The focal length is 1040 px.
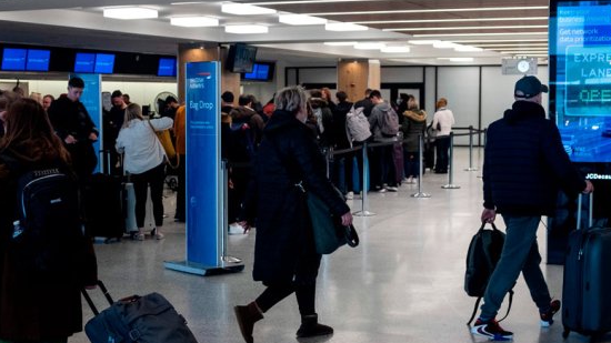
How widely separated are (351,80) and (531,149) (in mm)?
22320

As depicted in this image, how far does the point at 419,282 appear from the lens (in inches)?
356

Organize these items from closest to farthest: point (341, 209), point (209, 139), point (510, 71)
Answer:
1. point (341, 209)
2. point (209, 139)
3. point (510, 71)

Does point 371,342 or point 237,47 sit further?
point 237,47

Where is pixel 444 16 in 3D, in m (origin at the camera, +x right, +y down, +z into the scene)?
(2.13, -2.38, 16.13)

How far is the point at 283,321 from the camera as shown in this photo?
743 cm

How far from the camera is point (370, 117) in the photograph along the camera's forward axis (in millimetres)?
18404

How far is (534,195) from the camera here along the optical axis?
21.7 ft

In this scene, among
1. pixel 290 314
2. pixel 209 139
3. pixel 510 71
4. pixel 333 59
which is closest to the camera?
pixel 290 314

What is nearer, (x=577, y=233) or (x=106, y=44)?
(x=577, y=233)

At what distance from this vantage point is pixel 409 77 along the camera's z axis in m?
36.8

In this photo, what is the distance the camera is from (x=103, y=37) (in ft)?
66.1

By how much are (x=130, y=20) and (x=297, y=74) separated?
60.7 ft

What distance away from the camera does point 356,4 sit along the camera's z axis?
1409cm

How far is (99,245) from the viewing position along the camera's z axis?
11.3m

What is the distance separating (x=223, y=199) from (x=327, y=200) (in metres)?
3.10

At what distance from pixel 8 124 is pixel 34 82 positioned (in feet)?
66.6

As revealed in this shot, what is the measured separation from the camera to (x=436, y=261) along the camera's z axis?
10241 mm

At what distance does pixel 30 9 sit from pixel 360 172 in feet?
22.0

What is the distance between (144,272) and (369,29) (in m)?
11.2

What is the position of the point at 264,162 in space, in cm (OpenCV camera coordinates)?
(-26, -6, 660)

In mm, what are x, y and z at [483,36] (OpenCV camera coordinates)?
(3627, -2759, 21482)

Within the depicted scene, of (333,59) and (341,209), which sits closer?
(341,209)
